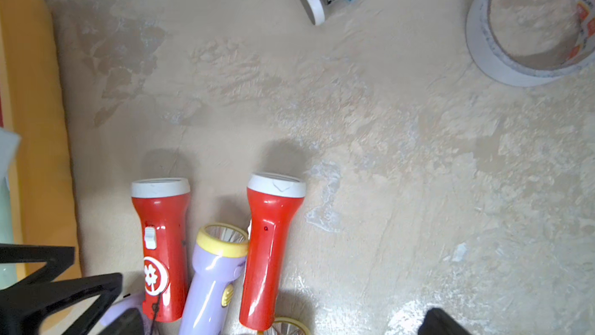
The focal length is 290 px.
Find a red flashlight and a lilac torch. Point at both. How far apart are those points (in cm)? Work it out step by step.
Red flashlight: at (159, 196), depth ≈ 24.4 cm
Lilac torch: at (222, 242), depth ≈ 23.4 cm
Gap across the image ≈ 6.5 cm
Depth gap = 24.4 − 23.4 = 1.0 cm
Straight-line distance = √(gap across the image² + depth gap²) = √(6.5² + 1.0²) = 6.6 cm
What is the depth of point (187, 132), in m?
0.282
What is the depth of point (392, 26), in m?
0.250
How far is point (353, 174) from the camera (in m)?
0.253
